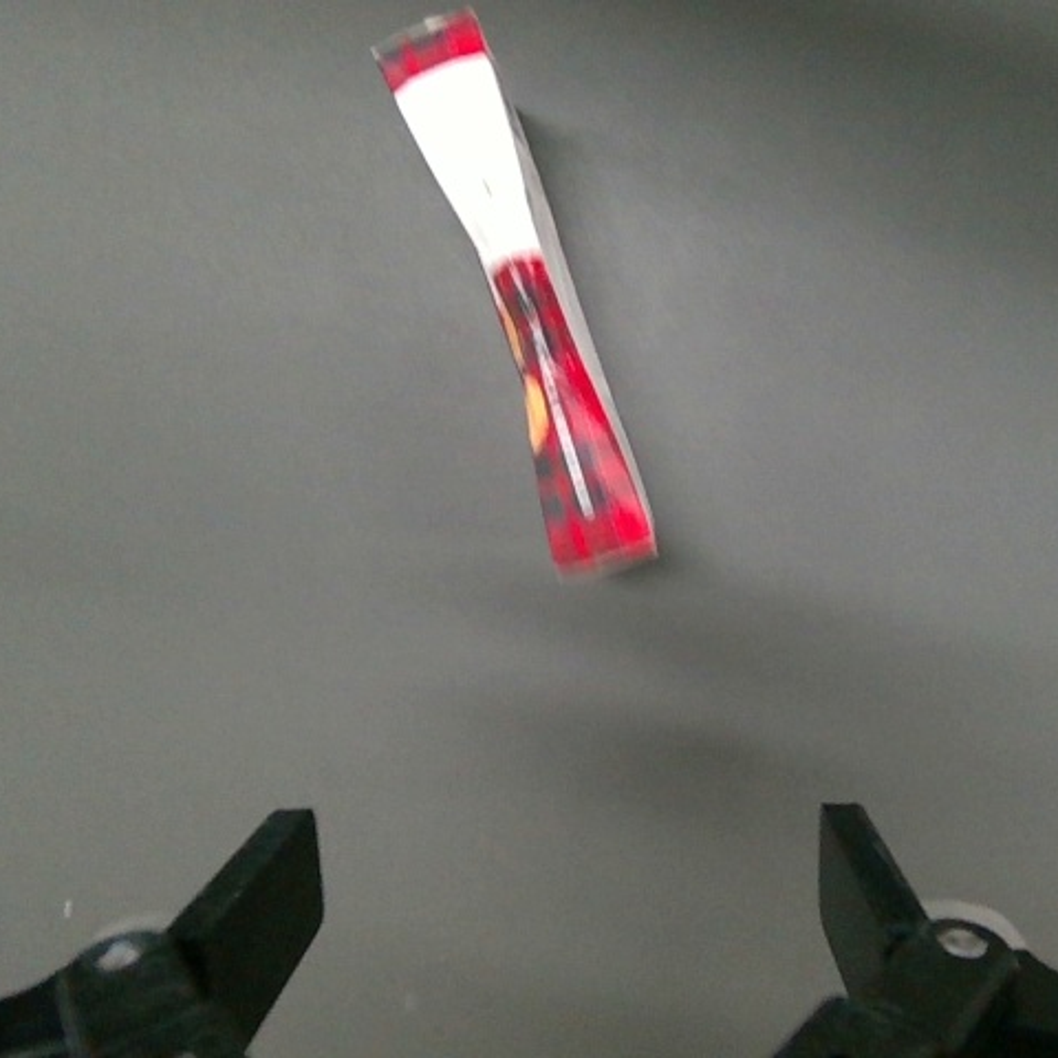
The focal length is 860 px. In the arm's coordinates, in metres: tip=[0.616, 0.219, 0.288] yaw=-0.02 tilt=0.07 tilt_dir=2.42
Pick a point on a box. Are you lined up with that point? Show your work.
Box: at (521, 298)
Where the gripper would land: (629, 578)
Gap right in the image ~ -0.034 m
Gap up in the image ~ 0.124 m
Image right, in the arm's axes = (cos(yaw), sin(yaw)) = (cos(-0.02), sin(-0.02)) = (1.000, -0.020)
Image up, in the arm's axes = (-sin(yaw), cos(yaw)) = (0.020, 1.000)
Move = gap right * image right + gap up * image up = -0.034 * (1.000, -0.020) + 0.124 * (0.020, 1.000) = (-0.032, 0.125) m
New position = tip + move = (0.616, 0.219) + (-0.032, 0.125) = (0.584, 0.344) m
Length of the move = sqrt((-0.032)**2 + 0.125**2) = 0.129 m
Lined up (within 0.02 m)? 0.129 >= 0.02, so no
